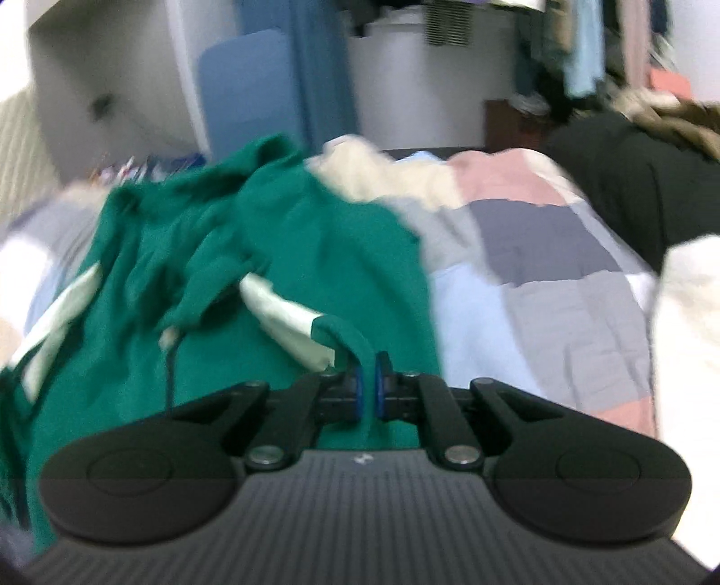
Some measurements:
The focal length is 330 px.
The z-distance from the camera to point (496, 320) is 30.1 centimeters.
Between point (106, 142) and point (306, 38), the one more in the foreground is point (106, 142).
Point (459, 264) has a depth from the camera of 36.4 centimeters.
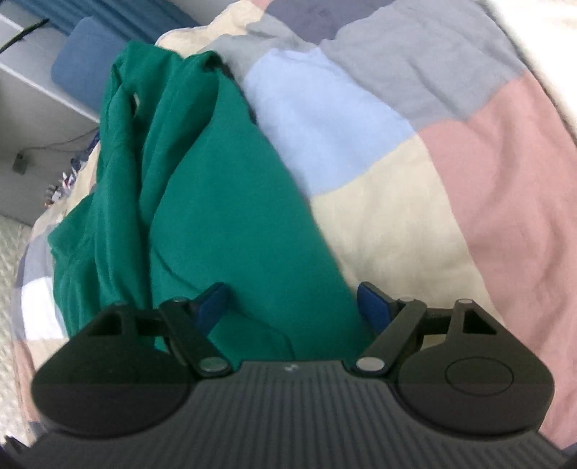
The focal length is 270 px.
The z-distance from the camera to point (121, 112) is 27.6 centimeters.
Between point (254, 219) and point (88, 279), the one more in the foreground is point (254, 219).
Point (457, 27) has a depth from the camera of 16.0 centimeters.
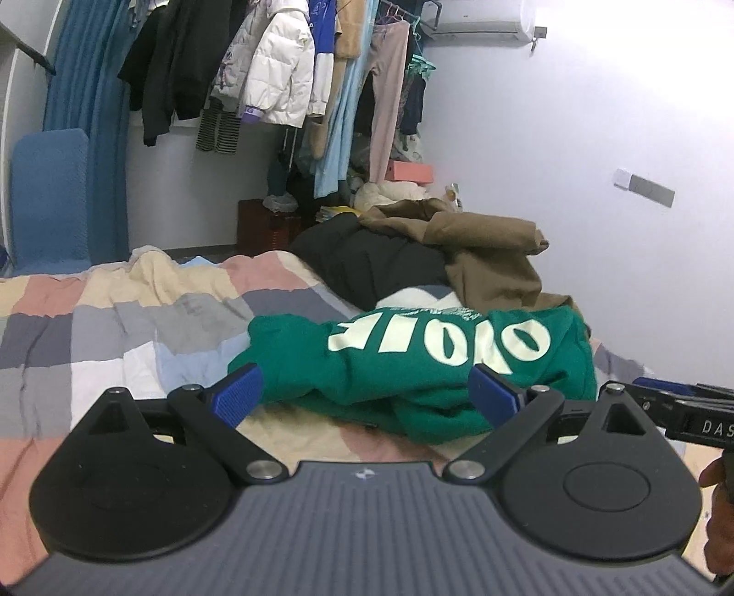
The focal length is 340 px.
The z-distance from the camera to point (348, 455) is 42.2 centimeters.
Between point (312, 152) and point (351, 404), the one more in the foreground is point (351, 404).
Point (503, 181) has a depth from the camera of 204.7 centimeters.
